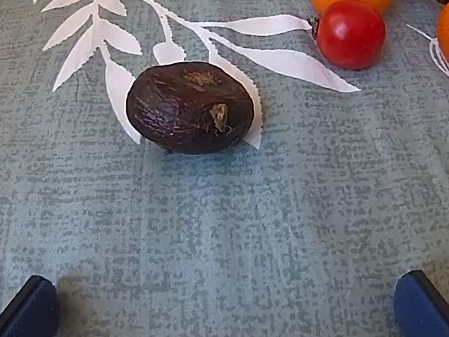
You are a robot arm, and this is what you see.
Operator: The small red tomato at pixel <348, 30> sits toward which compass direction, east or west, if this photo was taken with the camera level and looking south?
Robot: west
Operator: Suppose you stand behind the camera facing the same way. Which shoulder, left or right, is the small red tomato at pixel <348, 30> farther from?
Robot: left
